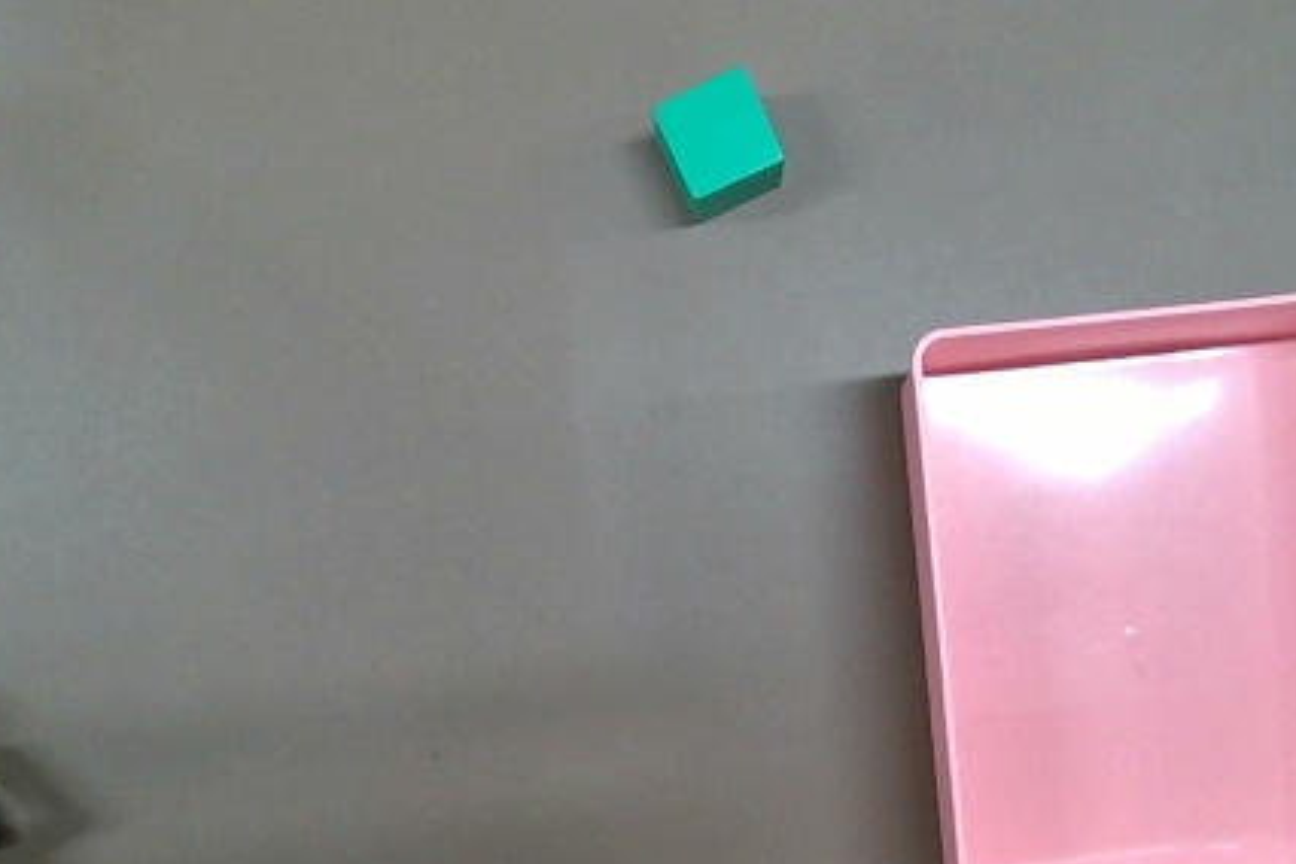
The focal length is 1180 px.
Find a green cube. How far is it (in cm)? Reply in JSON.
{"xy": [719, 141], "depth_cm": 56.5}
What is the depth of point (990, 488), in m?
0.631
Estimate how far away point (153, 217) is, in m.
0.608
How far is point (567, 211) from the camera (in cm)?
61.2
